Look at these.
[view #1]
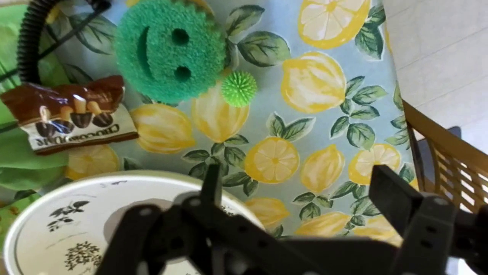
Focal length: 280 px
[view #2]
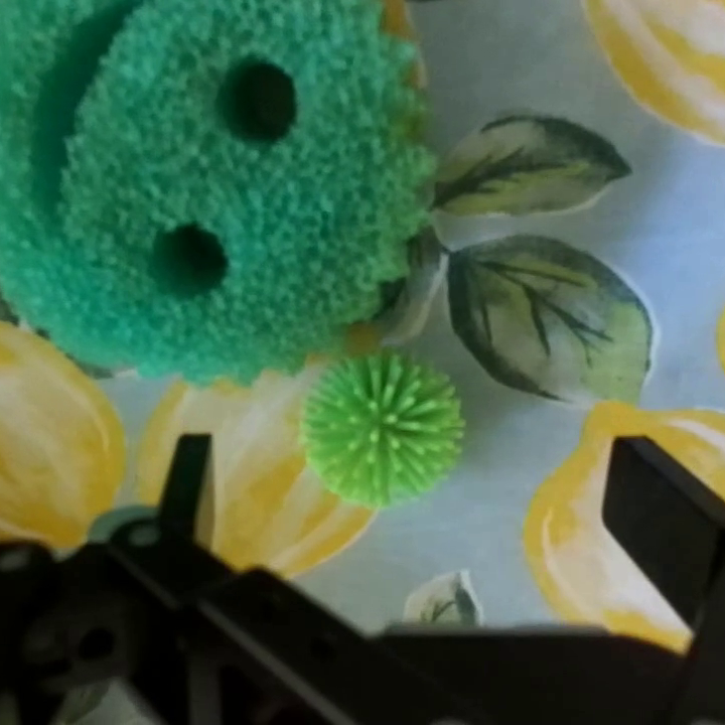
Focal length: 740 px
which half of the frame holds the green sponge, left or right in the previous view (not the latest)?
Left.
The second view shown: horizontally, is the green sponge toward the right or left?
Left.
